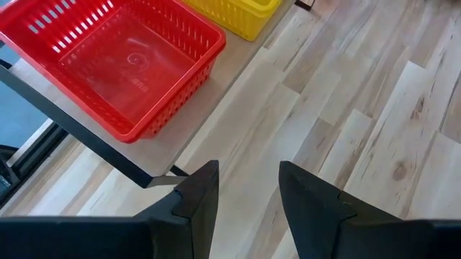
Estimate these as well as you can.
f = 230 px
The distance from the camera to the red basket at pixel (123, 65) is 0.24 m.
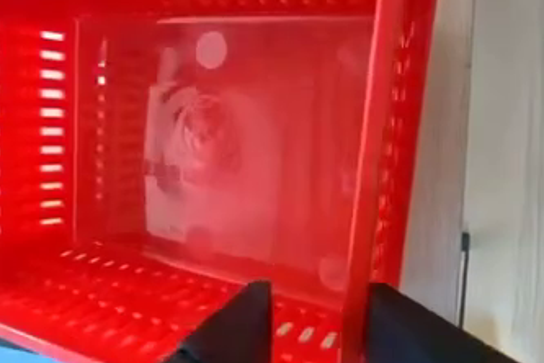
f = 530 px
The distance from the camera to the red basket at pixel (162, 162) is 0.21 m.
